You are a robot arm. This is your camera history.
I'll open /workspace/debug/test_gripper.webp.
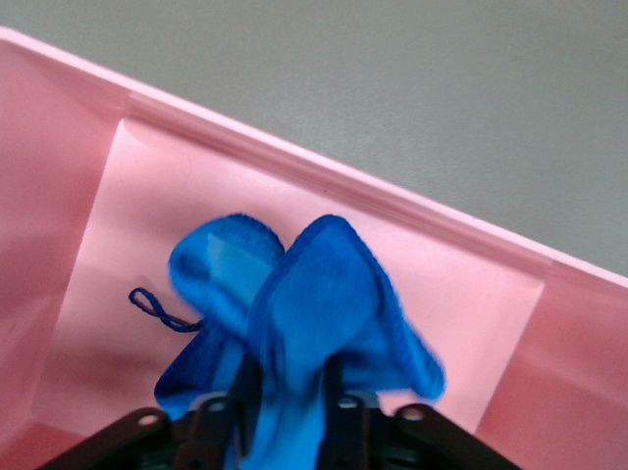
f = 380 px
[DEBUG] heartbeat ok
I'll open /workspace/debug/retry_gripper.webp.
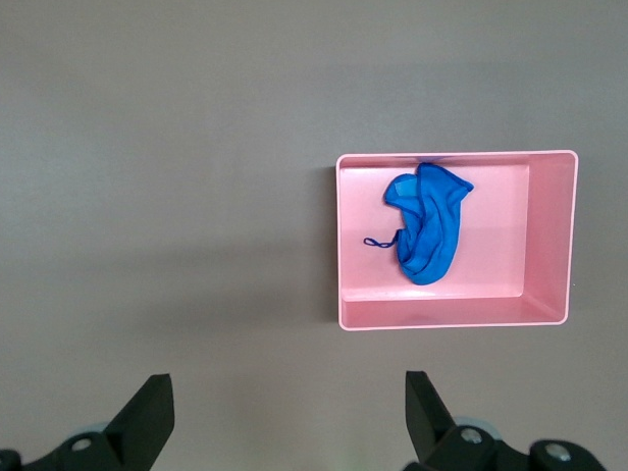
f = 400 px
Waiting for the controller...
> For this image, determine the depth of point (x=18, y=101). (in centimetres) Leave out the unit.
60.4
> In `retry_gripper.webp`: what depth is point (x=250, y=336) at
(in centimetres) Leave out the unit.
65.6
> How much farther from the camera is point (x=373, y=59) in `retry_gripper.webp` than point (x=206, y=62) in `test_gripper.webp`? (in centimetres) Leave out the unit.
36.6
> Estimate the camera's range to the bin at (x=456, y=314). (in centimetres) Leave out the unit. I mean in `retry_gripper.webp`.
60.0
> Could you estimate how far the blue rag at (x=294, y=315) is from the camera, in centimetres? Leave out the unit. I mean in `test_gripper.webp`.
15.1
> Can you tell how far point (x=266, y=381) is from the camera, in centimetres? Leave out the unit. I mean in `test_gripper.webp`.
14.4
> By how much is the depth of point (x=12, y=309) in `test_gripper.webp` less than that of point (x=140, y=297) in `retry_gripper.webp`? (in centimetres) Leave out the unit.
44.2
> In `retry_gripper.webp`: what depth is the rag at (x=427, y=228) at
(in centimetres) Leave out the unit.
60.9
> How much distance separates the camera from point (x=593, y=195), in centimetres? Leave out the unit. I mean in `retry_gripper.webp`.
62.3
